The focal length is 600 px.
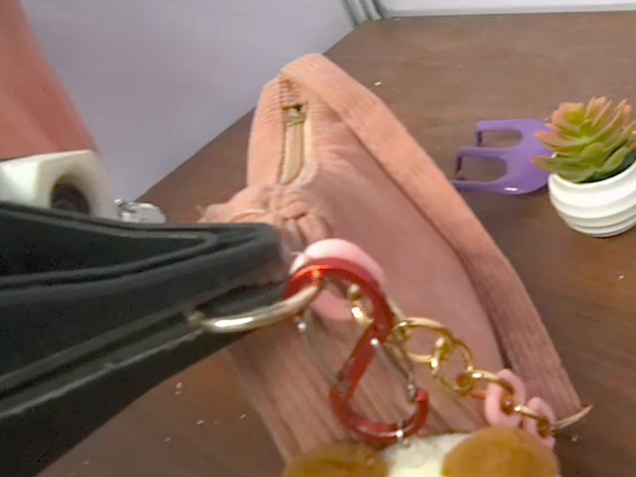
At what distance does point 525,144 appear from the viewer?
17.68 inches

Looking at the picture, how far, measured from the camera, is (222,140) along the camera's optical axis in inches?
31.67

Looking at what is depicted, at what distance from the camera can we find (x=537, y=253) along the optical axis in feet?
1.238

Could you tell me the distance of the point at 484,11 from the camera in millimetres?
720

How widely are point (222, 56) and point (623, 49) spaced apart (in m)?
0.493

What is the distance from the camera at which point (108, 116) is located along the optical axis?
758mm

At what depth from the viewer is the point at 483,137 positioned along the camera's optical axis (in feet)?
1.666

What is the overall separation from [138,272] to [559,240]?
0.290m

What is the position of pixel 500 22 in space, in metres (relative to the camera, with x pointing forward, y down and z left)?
(0.678, -0.234, -0.214)

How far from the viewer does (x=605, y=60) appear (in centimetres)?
50.7

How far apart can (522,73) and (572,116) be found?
25.3cm

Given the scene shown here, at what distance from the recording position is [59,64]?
0.729 m

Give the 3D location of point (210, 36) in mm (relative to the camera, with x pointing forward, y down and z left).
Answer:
(801, -228, 117)

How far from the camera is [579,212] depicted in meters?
0.330

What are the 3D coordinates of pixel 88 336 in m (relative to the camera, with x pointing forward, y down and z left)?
(0.152, 0.021, 0.048)
